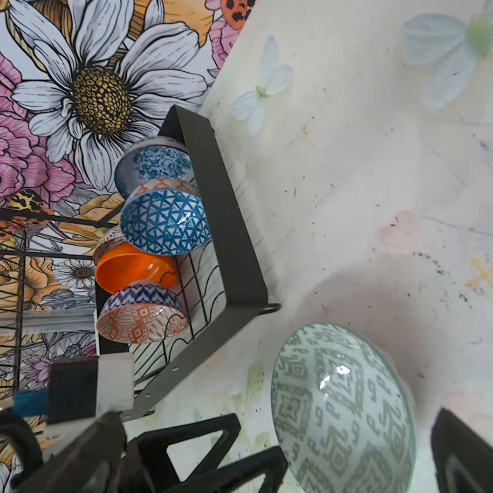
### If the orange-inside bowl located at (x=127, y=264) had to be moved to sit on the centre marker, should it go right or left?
right

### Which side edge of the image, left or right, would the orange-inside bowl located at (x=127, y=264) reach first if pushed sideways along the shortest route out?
left

